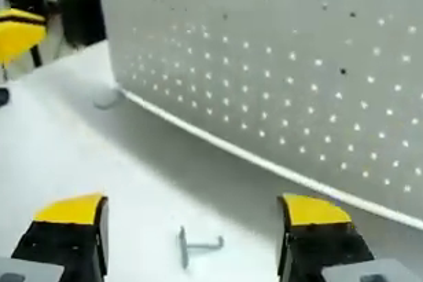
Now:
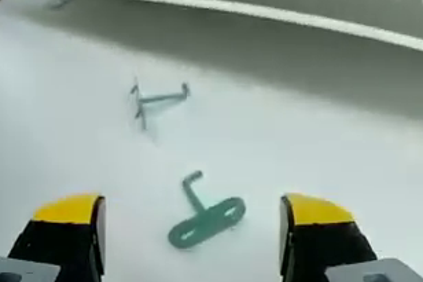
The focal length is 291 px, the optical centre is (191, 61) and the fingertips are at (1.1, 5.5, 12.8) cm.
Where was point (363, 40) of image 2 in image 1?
[357, 210]
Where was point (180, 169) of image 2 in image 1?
out of view
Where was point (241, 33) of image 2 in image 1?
[265, 189]
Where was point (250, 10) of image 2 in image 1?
[270, 164]
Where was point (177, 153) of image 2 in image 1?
out of view
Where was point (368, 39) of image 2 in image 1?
[361, 209]
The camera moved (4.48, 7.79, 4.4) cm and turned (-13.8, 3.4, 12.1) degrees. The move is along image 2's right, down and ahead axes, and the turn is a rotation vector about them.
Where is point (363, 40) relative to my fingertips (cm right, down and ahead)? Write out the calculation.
Same point in image 1: (357, 210)
Lens distortion: too large to triangulate
Depth by eye ≈ 22.7 cm
Right of the camera ≈ 15.3 cm
Down from the camera ≈ -1.8 cm
From the fingertips = (right, down, depth) - fingertips = (15.3, -1.8, 22.7) - (1.1, 5.5, 12.8) = (14.2, -7.3, 9.9) cm
Is that point where the fingertips would close? no
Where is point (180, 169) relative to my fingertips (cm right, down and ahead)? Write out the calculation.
Same point in image 1: out of view, so can't triangulate
Depth by eye ≈ 17.7 cm
Right of the camera ≈ -0.7 cm
Down from the camera ≈ 6.9 cm
From the fingertips = (right, down, depth) - fingertips = (-0.7, 6.9, 17.7) - (1.1, 5.5, 12.8) = (-1.8, 1.4, 4.9) cm
Is that point where the fingertips would close? no
